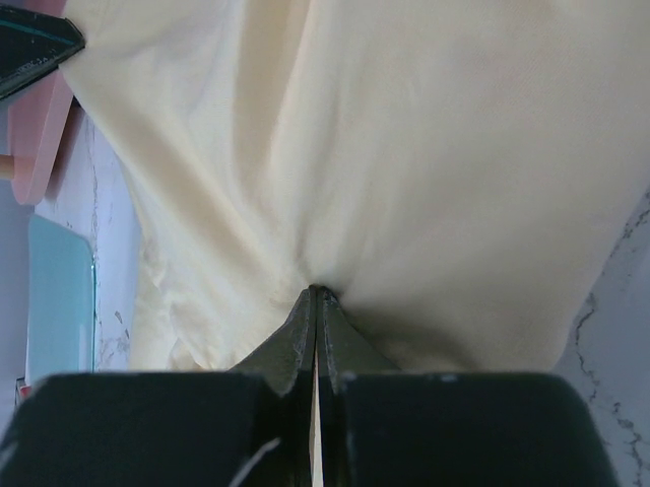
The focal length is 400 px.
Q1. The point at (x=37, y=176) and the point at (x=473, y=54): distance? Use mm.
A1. 465 mm

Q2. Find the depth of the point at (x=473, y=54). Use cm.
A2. 10.4 cm

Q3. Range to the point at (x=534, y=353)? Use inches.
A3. 4.1 in

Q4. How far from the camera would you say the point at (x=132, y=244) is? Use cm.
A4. 29.6 cm

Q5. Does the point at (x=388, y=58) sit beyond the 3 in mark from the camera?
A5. yes

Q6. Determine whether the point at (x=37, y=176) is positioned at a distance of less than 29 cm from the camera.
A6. no

